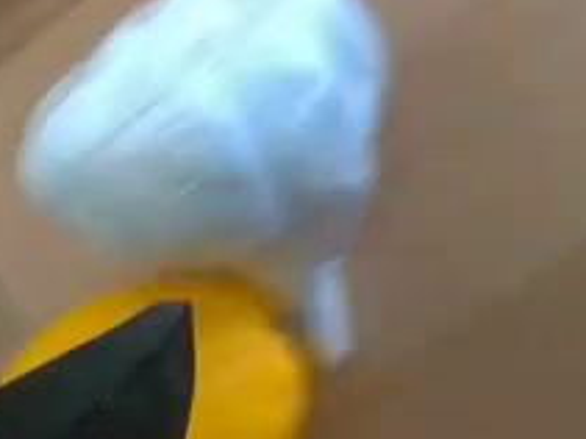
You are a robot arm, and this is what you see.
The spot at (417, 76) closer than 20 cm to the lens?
Yes.
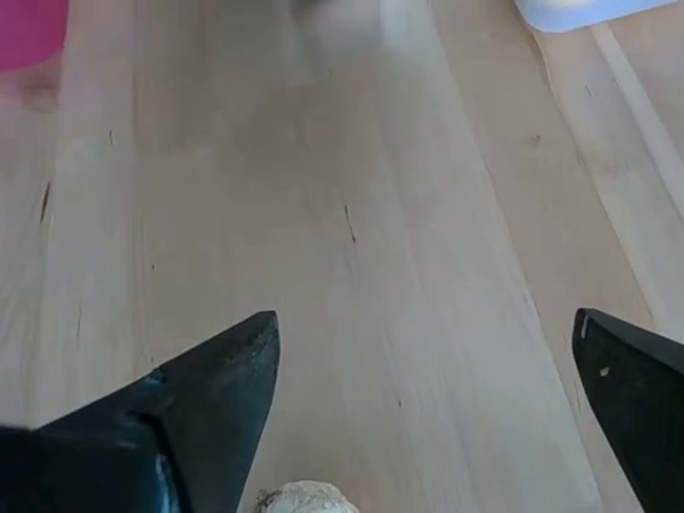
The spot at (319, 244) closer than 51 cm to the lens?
Yes.
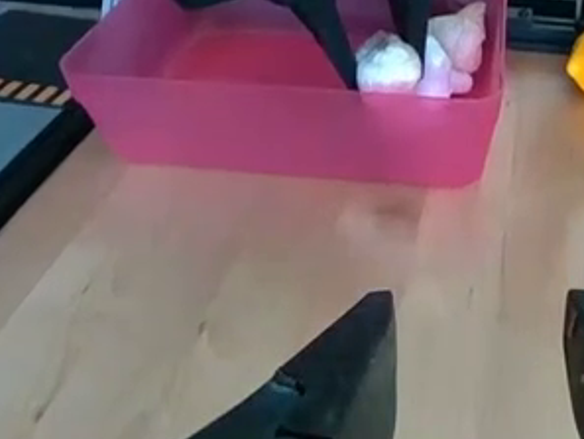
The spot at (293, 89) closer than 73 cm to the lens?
Yes.
